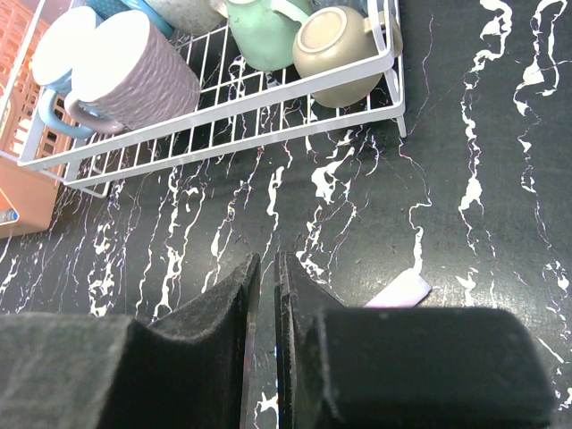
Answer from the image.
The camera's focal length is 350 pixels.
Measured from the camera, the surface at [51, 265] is 48 centimeters away.
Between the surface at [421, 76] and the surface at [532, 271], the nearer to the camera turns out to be the surface at [532, 271].
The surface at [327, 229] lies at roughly 32 centimeters from the camera.
